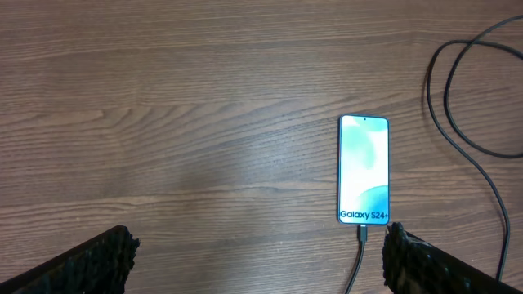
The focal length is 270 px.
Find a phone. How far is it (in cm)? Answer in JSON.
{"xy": [364, 179], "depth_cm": 38.3}
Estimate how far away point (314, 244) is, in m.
0.373
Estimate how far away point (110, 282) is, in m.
0.084
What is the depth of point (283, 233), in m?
0.371
